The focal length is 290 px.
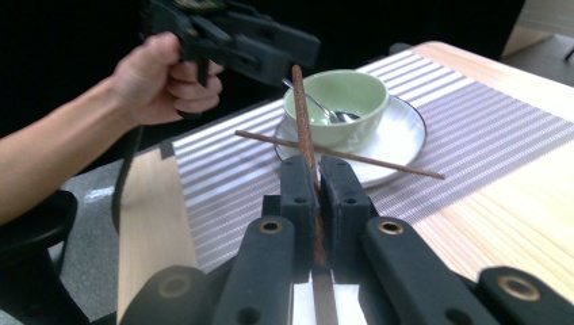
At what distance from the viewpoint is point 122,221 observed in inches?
14.29

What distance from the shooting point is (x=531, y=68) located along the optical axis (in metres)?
1.527

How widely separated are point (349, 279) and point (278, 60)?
15.5 centimetres

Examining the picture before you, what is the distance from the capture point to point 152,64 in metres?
0.240

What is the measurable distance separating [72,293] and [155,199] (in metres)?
1.023

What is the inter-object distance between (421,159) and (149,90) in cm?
30.1

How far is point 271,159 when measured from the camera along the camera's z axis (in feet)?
1.294

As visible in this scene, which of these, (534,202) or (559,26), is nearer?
(534,202)

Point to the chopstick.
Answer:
(303,125)

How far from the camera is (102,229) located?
4.188 feet

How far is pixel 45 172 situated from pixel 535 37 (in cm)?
227.9

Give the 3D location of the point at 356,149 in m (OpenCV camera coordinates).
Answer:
(0.083, -0.015, 0.344)

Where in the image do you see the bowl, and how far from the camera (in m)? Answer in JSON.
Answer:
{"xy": [339, 102], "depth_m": 0.389}

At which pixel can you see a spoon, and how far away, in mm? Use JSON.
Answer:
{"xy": [318, 104], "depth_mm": 382}

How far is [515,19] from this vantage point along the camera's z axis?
109.4 centimetres

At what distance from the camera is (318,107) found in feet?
1.263

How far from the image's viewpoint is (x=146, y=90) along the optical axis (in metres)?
0.268

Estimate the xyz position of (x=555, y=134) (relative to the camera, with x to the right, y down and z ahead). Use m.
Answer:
(0.307, -0.031, 0.332)

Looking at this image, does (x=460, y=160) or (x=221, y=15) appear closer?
(x=221, y=15)
